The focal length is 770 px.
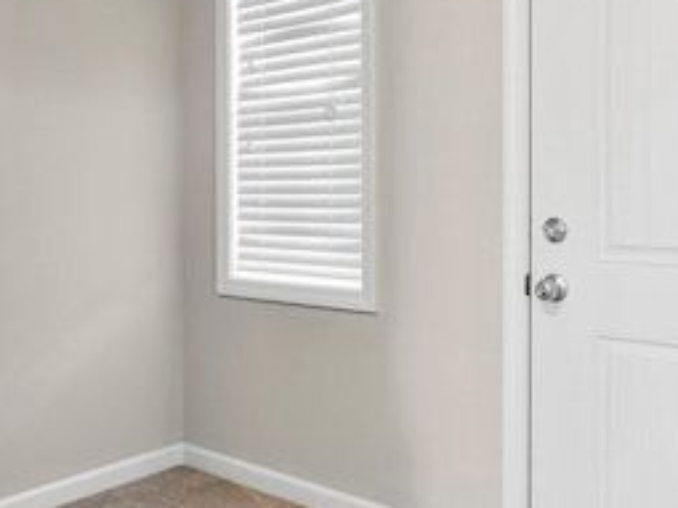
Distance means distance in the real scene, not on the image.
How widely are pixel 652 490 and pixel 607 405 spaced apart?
0.19 m

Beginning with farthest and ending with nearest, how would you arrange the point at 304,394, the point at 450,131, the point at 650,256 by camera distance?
1. the point at 304,394
2. the point at 450,131
3. the point at 650,256

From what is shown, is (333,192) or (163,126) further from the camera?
(163,126)

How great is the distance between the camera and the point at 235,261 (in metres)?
2.54

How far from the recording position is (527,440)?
1.82 meters

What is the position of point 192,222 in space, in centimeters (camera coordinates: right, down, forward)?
(-48, -12, 268)

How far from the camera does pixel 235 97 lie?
8.16ft

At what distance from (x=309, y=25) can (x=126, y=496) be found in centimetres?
153

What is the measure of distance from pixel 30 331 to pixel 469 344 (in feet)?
4.23

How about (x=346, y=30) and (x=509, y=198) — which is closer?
(x=509, y=198)

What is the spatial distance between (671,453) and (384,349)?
2.62 feet

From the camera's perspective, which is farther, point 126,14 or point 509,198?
point 126,14

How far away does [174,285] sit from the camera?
271 centimetres

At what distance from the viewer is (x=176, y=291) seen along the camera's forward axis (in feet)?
8.91

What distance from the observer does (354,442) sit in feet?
7.28

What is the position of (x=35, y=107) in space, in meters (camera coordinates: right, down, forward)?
(-0.87, -0.43, 2.32)

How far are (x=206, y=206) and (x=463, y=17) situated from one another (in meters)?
1.15

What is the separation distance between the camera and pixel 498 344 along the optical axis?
1.86 meters

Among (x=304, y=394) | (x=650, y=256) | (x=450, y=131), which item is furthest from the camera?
(x=304, y=394)

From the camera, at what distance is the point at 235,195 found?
252cm

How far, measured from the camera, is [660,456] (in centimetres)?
160

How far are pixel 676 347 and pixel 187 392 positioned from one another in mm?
1710

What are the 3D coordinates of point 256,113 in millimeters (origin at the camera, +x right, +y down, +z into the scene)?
(-248, -448, 2431)
